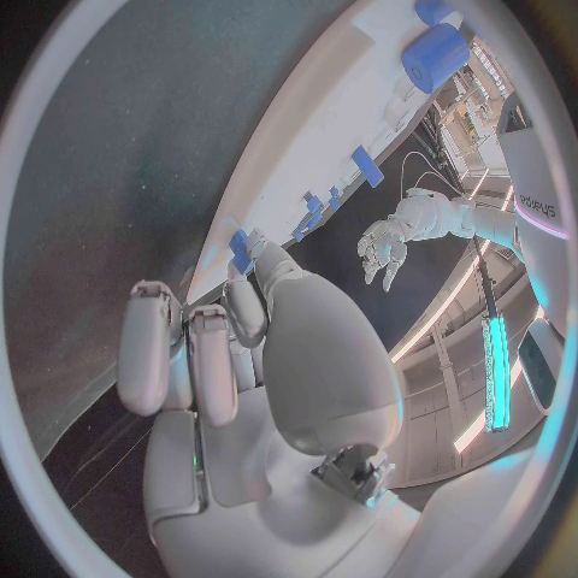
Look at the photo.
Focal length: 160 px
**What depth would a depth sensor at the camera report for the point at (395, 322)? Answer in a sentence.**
The camera sees the point at (395, 322) at a depth of 122.5 cm.

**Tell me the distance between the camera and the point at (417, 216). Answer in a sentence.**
From the viewpoint of this photo, the point at (417, 216) is 28.6 cm away.

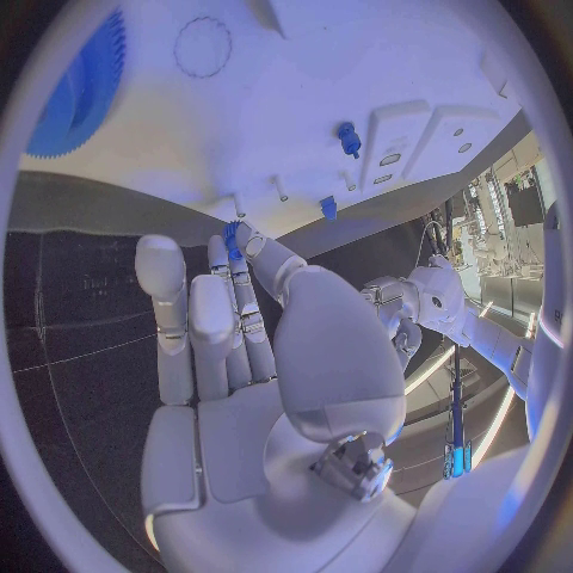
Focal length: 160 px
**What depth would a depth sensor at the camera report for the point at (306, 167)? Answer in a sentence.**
The camera sees the point at (306, 167) at a depth of 13.1 cm.

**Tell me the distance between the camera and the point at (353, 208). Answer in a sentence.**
From the viewpoint of this photo, the point at (353, 208) is 25.9 cm away.

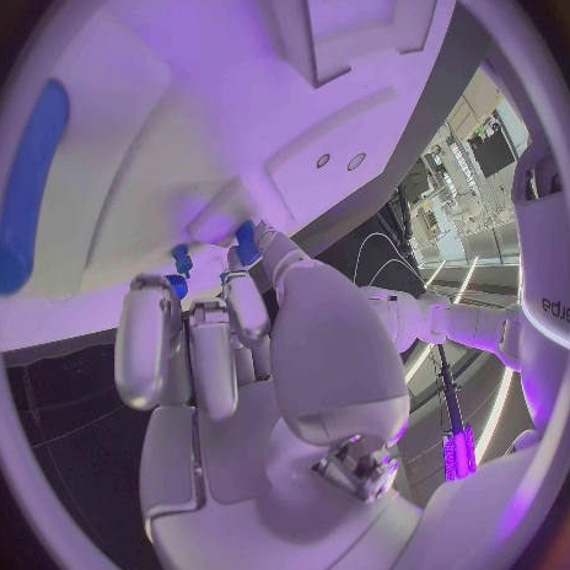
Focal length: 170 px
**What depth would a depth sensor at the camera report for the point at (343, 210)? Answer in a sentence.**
The camera sees the point at (343, 210) at a depth of 29.3 cm.

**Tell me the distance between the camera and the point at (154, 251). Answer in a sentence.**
From the viewpoint of this photo, the point at (154, 251) is 9.9 cm away.

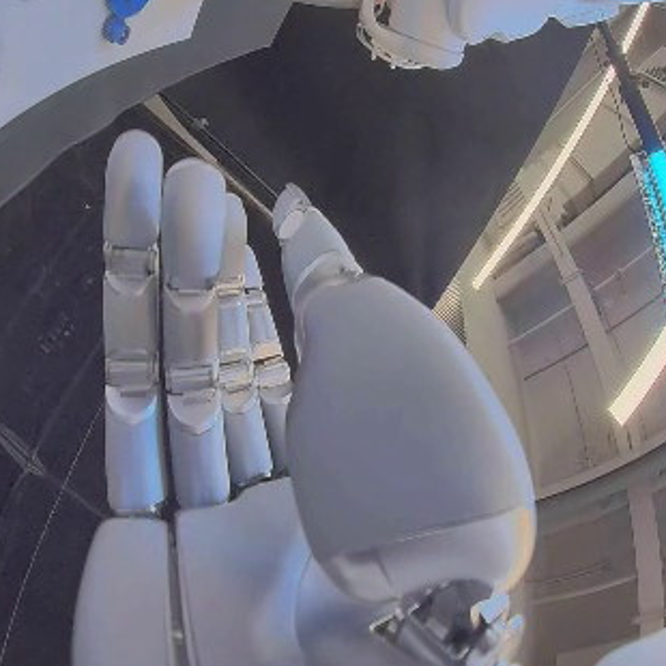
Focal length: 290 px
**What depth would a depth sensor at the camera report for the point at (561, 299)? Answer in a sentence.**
The camera sees the point at (561, 299) at a depth of 226.0 cm.

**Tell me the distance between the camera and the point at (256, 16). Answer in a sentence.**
From the viewpoint of this photo, the point at (256, 16) is 41.6 cm away.

